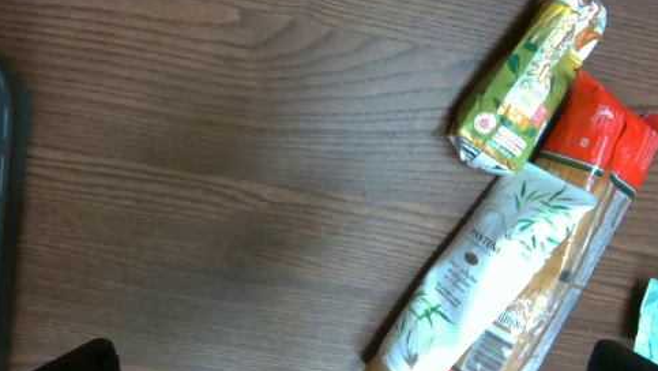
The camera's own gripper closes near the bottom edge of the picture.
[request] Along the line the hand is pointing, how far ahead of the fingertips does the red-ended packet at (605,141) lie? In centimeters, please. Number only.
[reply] 22.6
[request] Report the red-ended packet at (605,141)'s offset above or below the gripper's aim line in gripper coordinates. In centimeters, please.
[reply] 2.0 down
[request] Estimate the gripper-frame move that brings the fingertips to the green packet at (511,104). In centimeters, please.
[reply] 11.3 right, 0.4 up, 23.1 forward
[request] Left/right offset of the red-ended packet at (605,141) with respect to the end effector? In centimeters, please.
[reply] 18.2 right
